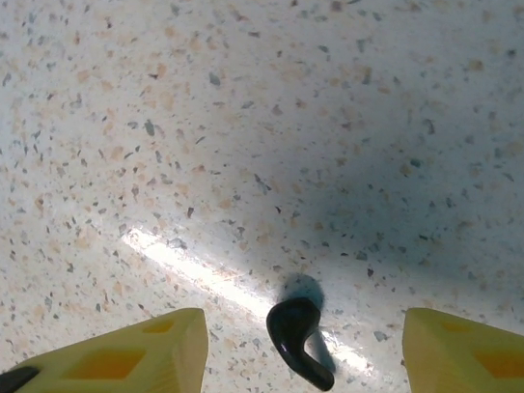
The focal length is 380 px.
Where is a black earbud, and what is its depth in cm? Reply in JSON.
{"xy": [293, 318], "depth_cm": 11.4}
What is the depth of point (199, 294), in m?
0.13
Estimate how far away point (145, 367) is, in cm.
6.4
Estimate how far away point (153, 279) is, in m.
0.13
